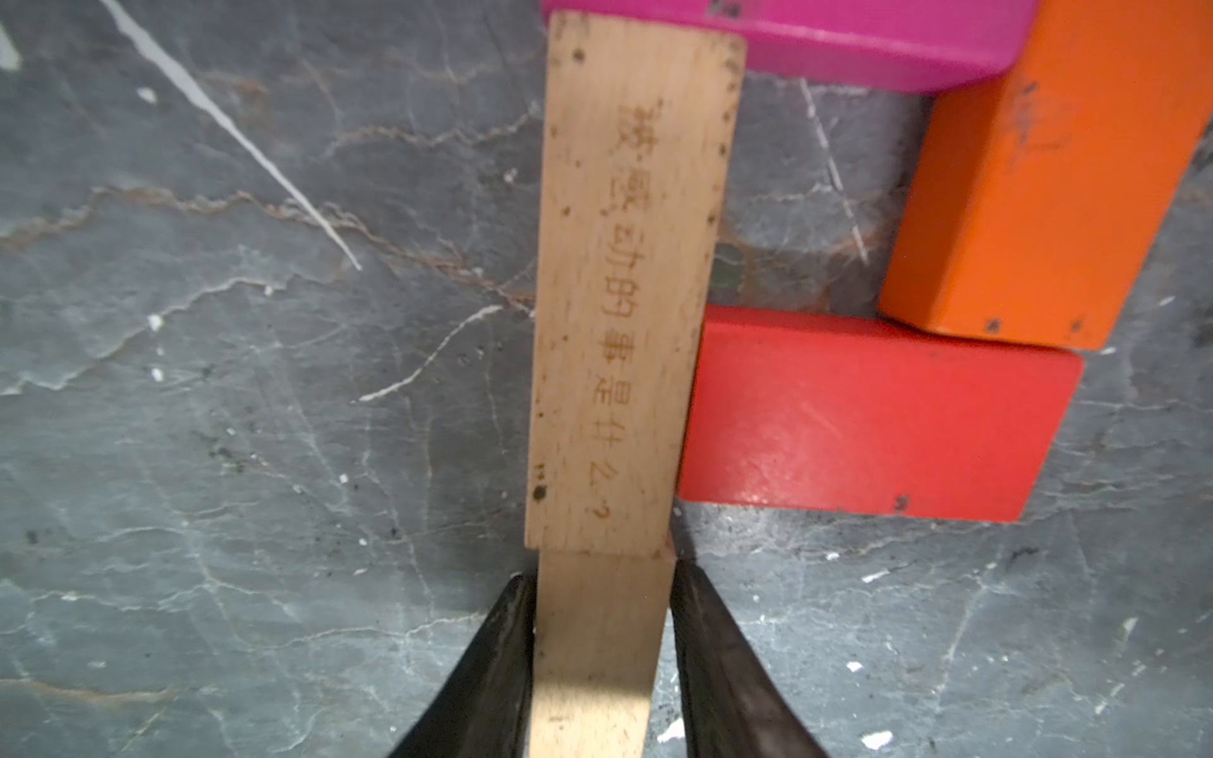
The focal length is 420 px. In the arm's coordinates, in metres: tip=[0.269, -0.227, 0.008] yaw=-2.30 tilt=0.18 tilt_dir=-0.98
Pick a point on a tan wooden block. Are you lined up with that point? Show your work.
Tan wooden block: at (601, 649)
Where the gripper would land: (605, 602)
Gap right in the image ~ -0.001 m
Gap up in the image ~ 0.003 m
Image right, in the arm's axes = (cos(yaw), sin(yaw)) = (cos(-2.30), sin(-2.30)) = (-0.666, -0.746)
Image up, in the arm's axes = (-sin(yaw), cos(yaw)) = (0.746, -0.666)
Move = gap right * image right + gap up * image up = -0.001 * (-0.666, -0.746) + 0.003 * (0.746, -0.666) = (0.003, -0.001) m
Goal = tip + move = (0.269, -0.227) + (0.003, -0.001) = (0.272, -0.228) m
Length of the move = sqrt(0.003**2 + (-0.001)**2) = 0.003 m
Lined up (within 0.02 m)? 0.003 < 0.02, so yes
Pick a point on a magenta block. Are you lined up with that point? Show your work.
Magenta block: at (819, 39)
Where the gripper would land: (605, 602)
Gap right in the image ~ 0.026 m
Gap up in the image ~ 0.096 m
Image right, in the arm's axes = (cos(yaw), sin(yaw)) = (cos(-2.30), sin(-2.30)) = (-0.666, -0.746)
Image up, in the arm's axes = (-sin(yaw), cos(yaw)) = (0.746, -0.666)
Move = gap right * image right + gap up * image up = 0.026 * (-0.666, -0.746) + 0.096 * (0.746, -0.666) = (0.054, -0.083) m
Goal = tip + move = (0.269, -0.227) + (0.054, -0.083) = (0.323, -0.310) m
Length of the move = sqrt(0.054**2 + (-0.083)**2) = 0.099 m
Lined up (within 0.02 m)? 0.099 >= 0.02, so no
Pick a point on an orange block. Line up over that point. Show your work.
Orange block: at (1050, 178)
Where the gripper would land: (605, 602)
Gap right in the image ~ 0.059 m
Gap up in the image ~ 0.081 m
Image right, in the arm's axes = (cos(yaw), sin(yaw)) = (cos(-2.30), sin(-2.30)) = (-0.666, -0.746)
Image up, in the arm's axes = (-sin(yaw), cos(yaw)) = (0.746, -0.666)
Move = gap right * image right + gap up * image up = 0.059 * (-0.666, -0.746) + 0.081 * (0.746, -0.666) = (0.021, -0.098) m
Goal = tip + move = (0.269, -0.227) + (0.021, -0.098) = (0.290, -0.325) m
Length of the move = sqrt(0.021**2 + (-0.098)**2) = 0.100 m
Lined up already (within 0.02 m)? 0.100 >= 0.02, so no
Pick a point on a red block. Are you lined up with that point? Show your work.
Red block: at (867, 415)
Where the gripper would land: (605, 602)
Gap right in the image ~ 0.040 m
Gap up in the image ~ 0.049 m
Image right, in the arm's axes = (cos(yaw), sin(yaw)) = (cos(-2.30), sin(-2.30)) = (-0.666, -0.746)
Image up, in the arm's axes = (-sin(yaw), cos(yaw)) = (0.746, -0.666)
Move = gap right * image right + gap up * image up = 0.040 * (-0.666, -0.746) + 0.049 * (0.746, -0.666) = (0.010, -0.062) m
Goal = tip + move = (0.269, -0.227) + (0.010, -0.062) = (0.279, -0.289) m
Length of the move = sqrt(0.010**2 + (-0.062)**2) = 0.063 m
Lined up (within 0.02 m)? 0.063 >= 0.02, so no
